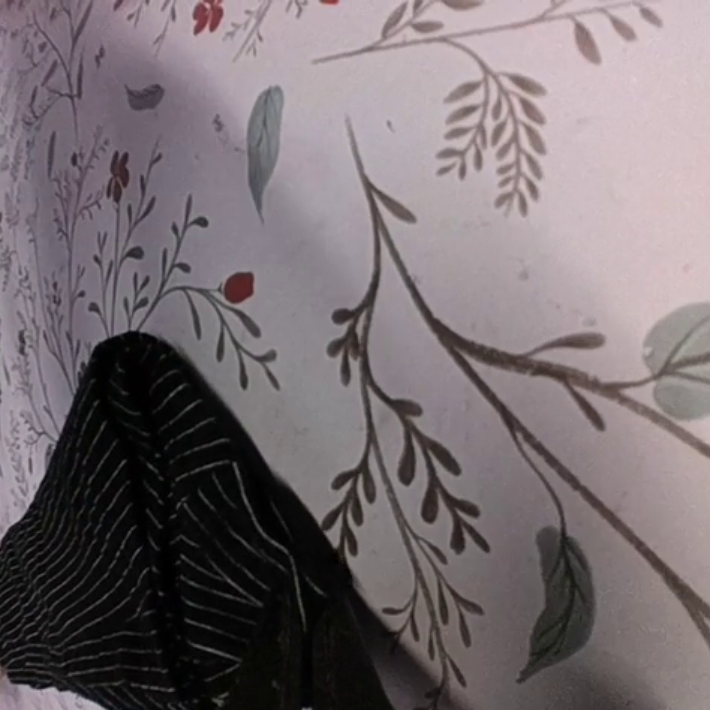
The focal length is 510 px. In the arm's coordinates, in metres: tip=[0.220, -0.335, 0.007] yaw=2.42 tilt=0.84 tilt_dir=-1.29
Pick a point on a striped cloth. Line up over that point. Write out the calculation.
Striped cloth: at (132, 590)
Where the gripper would land: (324, 601)
Gap right in the image ≈ -0.061 m
Gap up in the image ≈ -0.017 m (as if seen from straight overhead; perspective puts the point's pixel above the landing spot)
Image right, in the arm's axes = (cos(yaw), sin(yaw)) = (cos(2.42), sin(2.42)) = (-0.751, 0.661)
Image up, in the arm's axes = (-sin(yaw), cos(yaw)) = (-0.661, -0.751)
Move = gap right × image right + gap up × image up = -0.061 × (-0.751, 0.661) + (-0.017) × (-0.661, -0.751) = (0.057, -0.028) m
Goal = tip + move = (0.220, -0.335) + (0.057, -0.028) = (0.277, -0.363) m
Length of the move = √(0.057² + (-0.028)²) = 0.064 m
Lined up already (within 0.02 m)? 0.064 ≥ 0.02, so no
